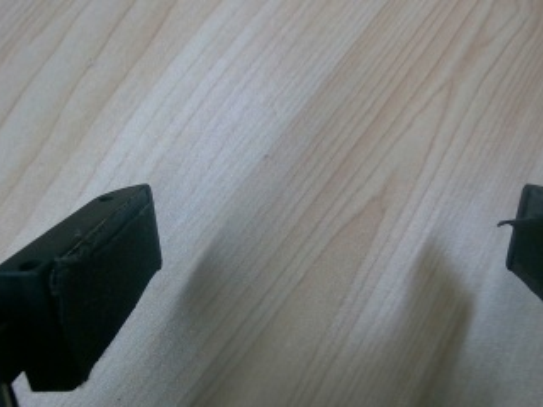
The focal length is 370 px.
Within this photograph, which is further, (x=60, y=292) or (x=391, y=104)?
(x=391, y=104)

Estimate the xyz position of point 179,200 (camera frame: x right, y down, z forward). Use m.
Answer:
(-0.029, -0.001, 0.119)

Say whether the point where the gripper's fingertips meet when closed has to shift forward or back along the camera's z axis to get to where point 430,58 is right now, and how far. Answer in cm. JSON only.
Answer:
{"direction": "forward", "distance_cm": 2.1}

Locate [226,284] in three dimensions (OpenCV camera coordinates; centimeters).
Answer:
(-1.3, 2.4, 11.0)

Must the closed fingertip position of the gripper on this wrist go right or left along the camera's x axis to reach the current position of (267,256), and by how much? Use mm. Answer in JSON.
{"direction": "left", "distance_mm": 22}

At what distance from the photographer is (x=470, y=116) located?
0.123 metres

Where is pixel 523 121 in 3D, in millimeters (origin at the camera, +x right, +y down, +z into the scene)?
(89, -29, 121)

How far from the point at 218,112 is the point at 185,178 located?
0.086 ft

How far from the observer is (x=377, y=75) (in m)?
0.130

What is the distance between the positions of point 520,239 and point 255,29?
0.375 ft

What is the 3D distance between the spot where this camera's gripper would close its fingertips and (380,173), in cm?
2.3

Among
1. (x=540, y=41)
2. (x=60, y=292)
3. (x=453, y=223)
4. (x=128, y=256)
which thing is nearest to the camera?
(x=60, y=292)

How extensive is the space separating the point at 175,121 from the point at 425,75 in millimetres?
90

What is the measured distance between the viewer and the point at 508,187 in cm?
11.4

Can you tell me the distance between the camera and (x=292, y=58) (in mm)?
134

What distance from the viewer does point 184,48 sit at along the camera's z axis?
0.138 meters

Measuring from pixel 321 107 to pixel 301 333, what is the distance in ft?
0.245

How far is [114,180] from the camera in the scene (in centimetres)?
12.3

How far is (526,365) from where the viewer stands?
0.317 ft

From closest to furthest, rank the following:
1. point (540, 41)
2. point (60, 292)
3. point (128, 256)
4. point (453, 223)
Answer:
point (60, 292) < point (128, 256) < point (453, 223) < point (540, 41)

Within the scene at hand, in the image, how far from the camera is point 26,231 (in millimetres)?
119

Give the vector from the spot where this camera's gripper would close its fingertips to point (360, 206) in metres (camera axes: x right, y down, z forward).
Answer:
(0.008, -0.006, 0.004)

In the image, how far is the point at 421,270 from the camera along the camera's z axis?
0.352ft

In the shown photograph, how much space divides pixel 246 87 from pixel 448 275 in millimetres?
92

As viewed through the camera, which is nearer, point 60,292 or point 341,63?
point 60,292

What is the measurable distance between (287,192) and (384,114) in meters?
0.044

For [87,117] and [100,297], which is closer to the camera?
[100,297]
